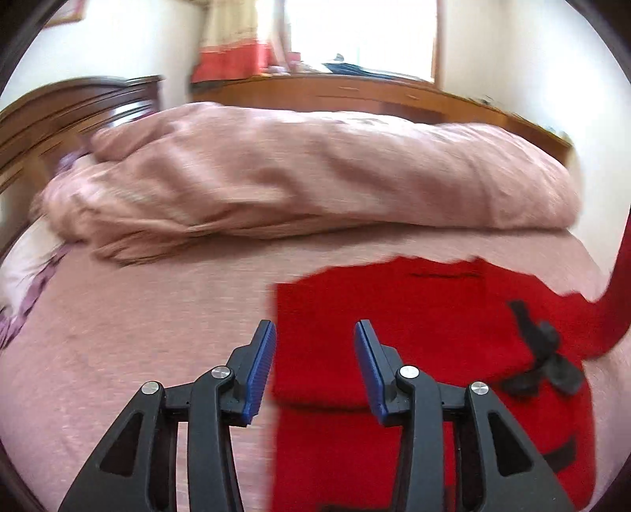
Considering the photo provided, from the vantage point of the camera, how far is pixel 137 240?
1.152 ft

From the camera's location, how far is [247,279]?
1.076 ft

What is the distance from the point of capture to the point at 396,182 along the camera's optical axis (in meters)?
0.340

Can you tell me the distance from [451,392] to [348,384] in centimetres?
16.2

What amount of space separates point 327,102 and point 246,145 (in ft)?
5.790

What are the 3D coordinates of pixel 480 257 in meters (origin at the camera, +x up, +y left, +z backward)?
(0.011, -0.273, -0.336)

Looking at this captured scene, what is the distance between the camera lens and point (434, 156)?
1.109ft

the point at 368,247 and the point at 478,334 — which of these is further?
the point at 368,247

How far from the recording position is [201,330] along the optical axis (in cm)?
26.9

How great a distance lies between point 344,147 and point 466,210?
254 mm

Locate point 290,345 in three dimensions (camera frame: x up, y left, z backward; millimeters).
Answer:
(-86, 27, -245)

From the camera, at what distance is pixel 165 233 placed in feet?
1.148

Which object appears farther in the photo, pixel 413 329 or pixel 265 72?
pixel 265 72

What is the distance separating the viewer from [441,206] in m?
0.372

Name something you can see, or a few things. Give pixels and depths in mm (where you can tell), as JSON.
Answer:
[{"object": "red sweater", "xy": [414, 335], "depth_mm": 254}, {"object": "dark wooden headboard", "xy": [59, 118]}, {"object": "black bow", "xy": [544, 355]}, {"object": "long wooden cabinet", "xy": [335, 93], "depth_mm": 1603}, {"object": "pink bed sheet", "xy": [138, 335], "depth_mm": 254}, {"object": "rumpled pink duvet", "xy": [316, 177], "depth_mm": 328}]

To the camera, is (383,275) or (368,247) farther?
(368,247)

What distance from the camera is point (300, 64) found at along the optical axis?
1584mm

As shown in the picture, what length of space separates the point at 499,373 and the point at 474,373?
38 millimetres
